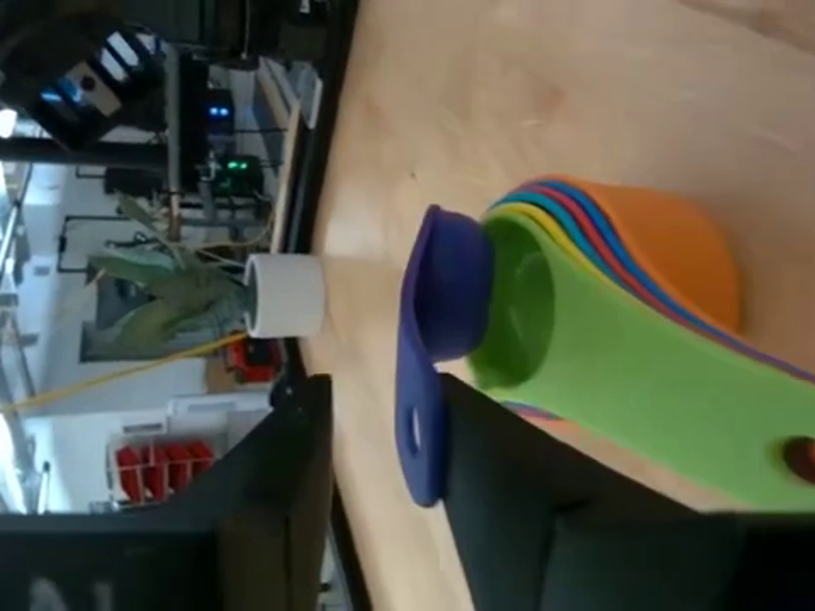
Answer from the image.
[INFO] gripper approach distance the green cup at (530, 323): 8 centimetres
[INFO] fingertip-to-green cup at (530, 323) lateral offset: right by 6 centimetres
